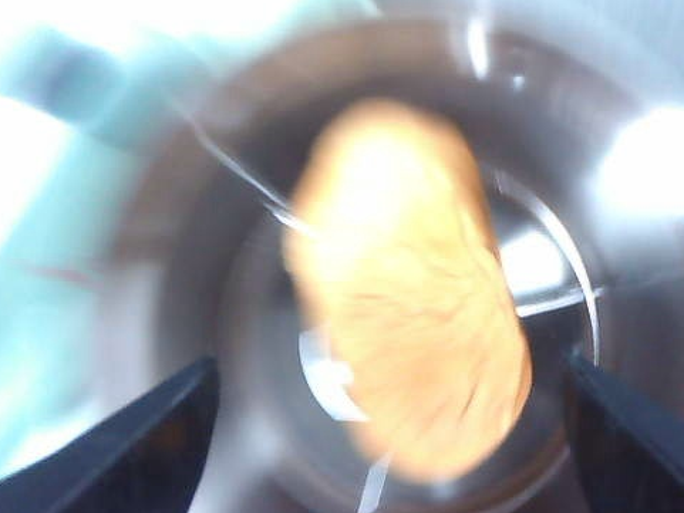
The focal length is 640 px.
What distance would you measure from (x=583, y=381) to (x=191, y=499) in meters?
0.069

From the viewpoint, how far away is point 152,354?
233 millimetres

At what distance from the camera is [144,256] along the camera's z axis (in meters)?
0.219

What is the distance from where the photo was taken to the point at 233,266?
0.239 m

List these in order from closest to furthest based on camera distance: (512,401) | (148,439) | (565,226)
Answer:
1. (148,439)
2. (512,401)
3. (565,226)

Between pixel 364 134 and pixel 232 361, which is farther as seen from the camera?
pixel 232 361

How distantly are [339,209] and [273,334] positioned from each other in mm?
106

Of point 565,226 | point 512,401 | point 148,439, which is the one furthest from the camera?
point 565,226

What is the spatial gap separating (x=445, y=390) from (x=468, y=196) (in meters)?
0.045

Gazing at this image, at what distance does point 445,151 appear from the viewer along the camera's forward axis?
149 mm

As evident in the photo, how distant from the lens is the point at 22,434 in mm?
232

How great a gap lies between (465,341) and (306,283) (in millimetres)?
40

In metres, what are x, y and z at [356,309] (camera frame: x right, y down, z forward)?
(0.003, 0.012, 0.147)

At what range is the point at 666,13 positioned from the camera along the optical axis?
0.269 metres

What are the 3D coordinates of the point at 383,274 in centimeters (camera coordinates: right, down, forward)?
(0.9, 0.4, 14.6)

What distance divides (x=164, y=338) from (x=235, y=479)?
0.055 metres

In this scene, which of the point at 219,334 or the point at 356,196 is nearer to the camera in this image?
the point at 356,196

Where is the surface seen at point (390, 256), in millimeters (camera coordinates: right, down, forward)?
(11, 0, 146)

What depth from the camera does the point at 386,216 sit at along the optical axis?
0.147 meters

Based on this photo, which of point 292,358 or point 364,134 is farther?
point 292,358

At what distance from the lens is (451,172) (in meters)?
0.148

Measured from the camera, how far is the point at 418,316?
0.475ft

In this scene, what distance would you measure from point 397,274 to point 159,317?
0.115 metres
